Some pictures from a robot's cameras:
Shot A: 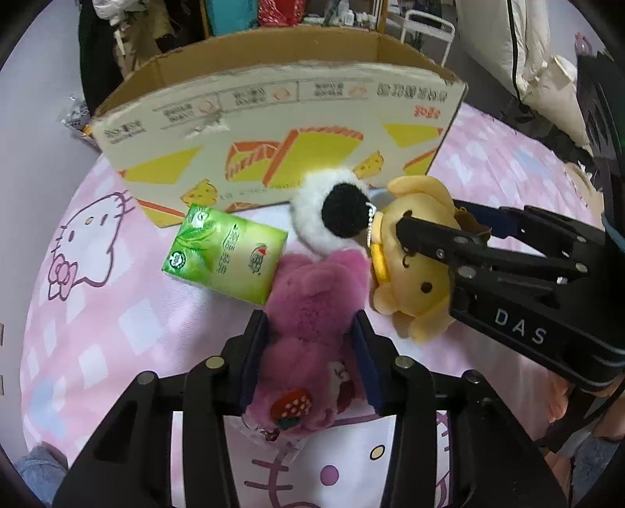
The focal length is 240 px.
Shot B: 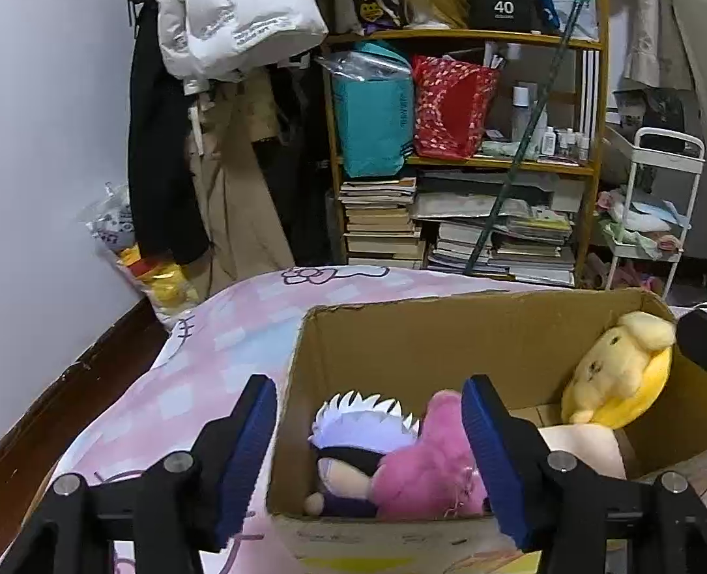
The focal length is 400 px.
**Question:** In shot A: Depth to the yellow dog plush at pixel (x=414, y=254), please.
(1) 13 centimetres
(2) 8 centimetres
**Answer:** (1) 13 centimetres

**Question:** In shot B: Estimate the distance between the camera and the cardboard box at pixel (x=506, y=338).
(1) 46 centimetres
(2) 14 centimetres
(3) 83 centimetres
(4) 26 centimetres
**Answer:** (4) 26 centimetres

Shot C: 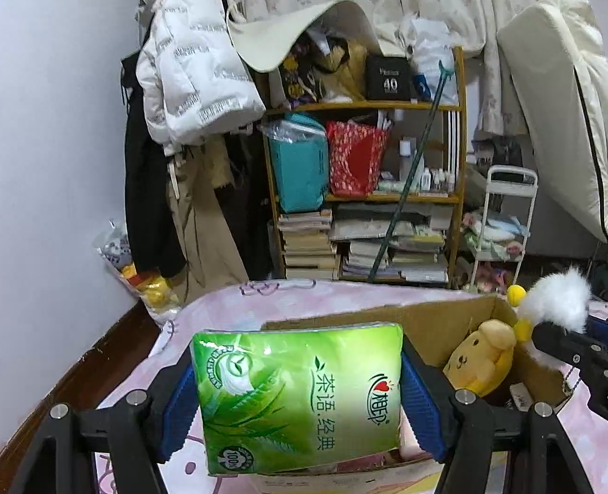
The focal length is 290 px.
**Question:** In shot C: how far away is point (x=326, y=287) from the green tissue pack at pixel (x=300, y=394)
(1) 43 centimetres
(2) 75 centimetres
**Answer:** (1) 43 centimetres

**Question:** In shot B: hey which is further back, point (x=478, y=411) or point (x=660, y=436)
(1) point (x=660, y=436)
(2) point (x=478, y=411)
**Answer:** (1) point (x=660, y=436)

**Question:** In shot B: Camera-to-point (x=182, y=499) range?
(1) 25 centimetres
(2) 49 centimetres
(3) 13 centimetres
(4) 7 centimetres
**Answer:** (4) 7 centimetres

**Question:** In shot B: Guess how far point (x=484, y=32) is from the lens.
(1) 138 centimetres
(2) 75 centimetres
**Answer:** (2) 75 centimetres

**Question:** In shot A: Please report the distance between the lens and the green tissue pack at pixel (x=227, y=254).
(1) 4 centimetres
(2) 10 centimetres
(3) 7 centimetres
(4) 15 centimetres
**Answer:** (4) 15 centimetres

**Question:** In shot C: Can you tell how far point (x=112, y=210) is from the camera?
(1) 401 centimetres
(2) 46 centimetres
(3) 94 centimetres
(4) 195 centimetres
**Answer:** (3) 94 centimetres

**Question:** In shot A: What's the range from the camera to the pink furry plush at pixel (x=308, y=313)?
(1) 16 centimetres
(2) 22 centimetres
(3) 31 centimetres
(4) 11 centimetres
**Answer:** (4) 11 centimetres

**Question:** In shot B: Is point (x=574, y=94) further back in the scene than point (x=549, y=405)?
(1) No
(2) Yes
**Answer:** (2) Yes

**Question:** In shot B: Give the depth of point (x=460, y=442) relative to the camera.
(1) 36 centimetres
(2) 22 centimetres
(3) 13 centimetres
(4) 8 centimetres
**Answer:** (2) 22 centimetres

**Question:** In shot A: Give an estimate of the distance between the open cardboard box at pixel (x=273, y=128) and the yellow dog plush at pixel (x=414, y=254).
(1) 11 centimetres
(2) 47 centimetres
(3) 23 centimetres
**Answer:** (1) 11 centimetres

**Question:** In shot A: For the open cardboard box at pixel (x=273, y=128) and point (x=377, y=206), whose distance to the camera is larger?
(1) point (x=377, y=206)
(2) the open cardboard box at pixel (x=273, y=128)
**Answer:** (1) point (x=377, y=206)

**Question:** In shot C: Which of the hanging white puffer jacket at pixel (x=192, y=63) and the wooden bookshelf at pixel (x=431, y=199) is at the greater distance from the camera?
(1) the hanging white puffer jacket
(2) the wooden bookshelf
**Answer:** (2) the wooden bookshelf

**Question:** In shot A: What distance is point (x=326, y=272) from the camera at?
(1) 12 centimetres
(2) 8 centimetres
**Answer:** (1) 12 centimetres

